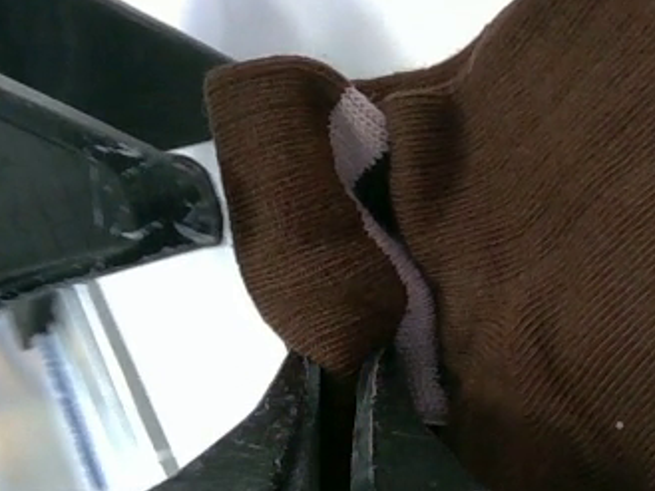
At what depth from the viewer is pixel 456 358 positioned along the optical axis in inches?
5.19

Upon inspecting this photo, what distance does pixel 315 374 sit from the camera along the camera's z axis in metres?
0.124

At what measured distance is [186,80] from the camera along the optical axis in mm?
175

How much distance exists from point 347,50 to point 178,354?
13.6 cm

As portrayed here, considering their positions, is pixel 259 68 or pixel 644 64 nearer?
pixel 644 64

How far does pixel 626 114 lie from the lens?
10.1 cm

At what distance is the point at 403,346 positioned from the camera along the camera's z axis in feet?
0.442

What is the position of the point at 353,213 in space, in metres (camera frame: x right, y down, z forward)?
(0.005, -0.005, 0.134)

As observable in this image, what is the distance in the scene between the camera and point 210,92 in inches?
5.26

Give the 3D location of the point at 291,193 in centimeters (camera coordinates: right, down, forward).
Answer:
(-0.6, -0.8, 13.0)

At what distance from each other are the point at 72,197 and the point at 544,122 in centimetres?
7.0

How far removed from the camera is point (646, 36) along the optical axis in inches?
3.84

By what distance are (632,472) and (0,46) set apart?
15.2 centimetres

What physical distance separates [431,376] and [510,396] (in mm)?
19

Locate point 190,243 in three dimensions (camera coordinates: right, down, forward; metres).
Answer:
(-0.021, 0.000, 0.124)

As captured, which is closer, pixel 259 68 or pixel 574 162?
pixel 574 162

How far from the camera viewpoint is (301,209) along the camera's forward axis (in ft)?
0.426

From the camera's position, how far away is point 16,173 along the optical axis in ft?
0.383

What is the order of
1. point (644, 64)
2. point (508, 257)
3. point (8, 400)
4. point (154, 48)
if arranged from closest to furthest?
1. point (644, 64)
2. point (508, 257)
3. point (154, 48)
4. point (8, 400)

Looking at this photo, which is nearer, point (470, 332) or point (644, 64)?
point (644, 64)

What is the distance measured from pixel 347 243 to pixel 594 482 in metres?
0.054

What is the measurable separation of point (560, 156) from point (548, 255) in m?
0.015

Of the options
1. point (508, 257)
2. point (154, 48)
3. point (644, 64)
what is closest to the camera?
point (644, 64)
